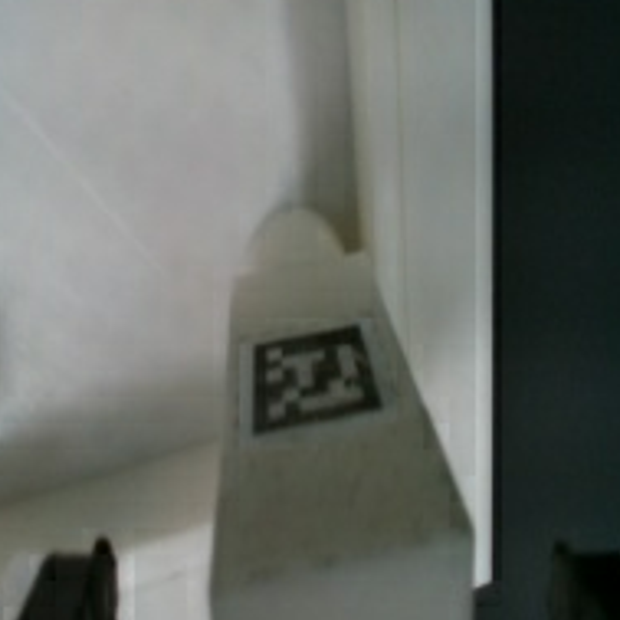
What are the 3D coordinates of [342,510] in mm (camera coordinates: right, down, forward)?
(4, 14, 65)

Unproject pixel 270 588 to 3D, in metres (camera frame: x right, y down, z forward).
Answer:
(-0.005, 0.018, 0.060)

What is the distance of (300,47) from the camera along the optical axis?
13.2cm

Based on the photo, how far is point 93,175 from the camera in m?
0.13

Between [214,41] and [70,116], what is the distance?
38 mm

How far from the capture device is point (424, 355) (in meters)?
0.12

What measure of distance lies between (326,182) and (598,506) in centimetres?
11.0

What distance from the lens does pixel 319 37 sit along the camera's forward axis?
0.432ft

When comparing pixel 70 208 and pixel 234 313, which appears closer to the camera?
pixel 234 313

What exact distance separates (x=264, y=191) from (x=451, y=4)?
5.3cm

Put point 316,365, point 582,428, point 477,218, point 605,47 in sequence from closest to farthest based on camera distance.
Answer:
point 316,365 → point 477,218 → point 605,47 → point 582,428

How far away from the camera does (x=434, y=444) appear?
0.235 feet

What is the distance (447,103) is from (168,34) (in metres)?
0.07

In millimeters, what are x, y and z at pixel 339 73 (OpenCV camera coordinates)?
(8, -34, 134)

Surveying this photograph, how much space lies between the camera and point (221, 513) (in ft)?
0.22

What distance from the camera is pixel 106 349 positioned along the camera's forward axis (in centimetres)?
14.1

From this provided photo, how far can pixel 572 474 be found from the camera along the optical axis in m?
0.17

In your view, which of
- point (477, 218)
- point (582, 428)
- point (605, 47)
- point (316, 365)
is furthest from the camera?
point (582, 428)

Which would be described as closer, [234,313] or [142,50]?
[234,313]

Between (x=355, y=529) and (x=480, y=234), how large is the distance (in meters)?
0.07

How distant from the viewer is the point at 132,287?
13.8 cm

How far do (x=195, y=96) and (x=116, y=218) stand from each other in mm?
28

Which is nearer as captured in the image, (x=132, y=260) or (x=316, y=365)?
(x=316, y=365)
